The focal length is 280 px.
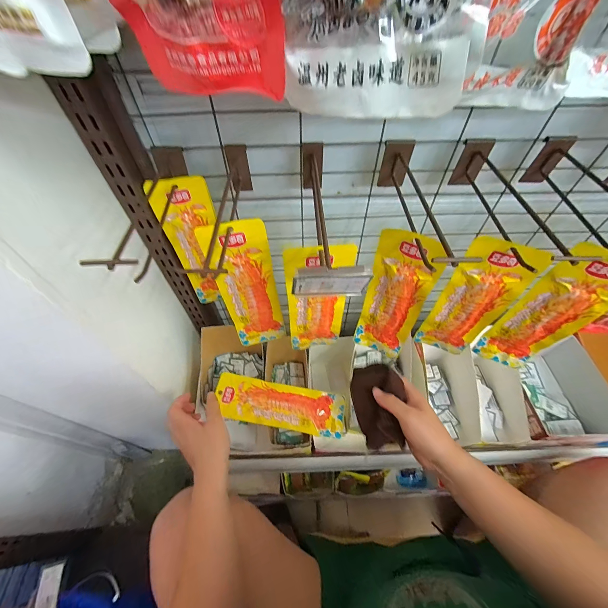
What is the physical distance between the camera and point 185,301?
52.6cm

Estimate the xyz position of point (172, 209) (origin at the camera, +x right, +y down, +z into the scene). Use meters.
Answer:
(-0.174, -0.125, 0.374)

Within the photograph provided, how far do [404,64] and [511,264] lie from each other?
0.796 feet

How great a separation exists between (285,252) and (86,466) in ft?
2.71

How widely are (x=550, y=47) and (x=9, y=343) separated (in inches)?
29.16

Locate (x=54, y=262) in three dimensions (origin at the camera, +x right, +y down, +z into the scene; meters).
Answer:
(-0.228, -0.038, 0.259)

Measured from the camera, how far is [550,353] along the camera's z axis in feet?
2.16

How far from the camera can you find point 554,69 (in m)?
0.23

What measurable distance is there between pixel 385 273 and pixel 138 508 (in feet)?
3.21

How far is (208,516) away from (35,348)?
0.42m

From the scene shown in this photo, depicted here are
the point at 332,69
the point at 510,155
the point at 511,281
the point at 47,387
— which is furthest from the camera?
the point at 47,387

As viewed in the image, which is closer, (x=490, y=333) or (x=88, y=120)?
(x=88, y=120)

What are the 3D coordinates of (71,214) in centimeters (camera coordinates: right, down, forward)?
(-23.3, -9.0, 28.4)

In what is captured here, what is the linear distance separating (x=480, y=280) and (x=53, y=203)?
0.45 metres

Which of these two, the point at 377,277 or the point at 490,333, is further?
the point at 490,333

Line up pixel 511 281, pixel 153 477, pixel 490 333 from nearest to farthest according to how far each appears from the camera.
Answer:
pixel 511 281
pixel 490 333
pixel 153 477

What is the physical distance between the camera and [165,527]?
0.38 metres

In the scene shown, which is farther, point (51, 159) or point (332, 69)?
point (51, 159)

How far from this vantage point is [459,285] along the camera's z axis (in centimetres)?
34.9

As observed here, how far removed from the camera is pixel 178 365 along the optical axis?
51.6cm

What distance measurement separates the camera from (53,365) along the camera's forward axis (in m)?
0.52

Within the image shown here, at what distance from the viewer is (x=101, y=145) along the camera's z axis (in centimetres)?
30.0

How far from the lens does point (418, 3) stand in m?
0.13
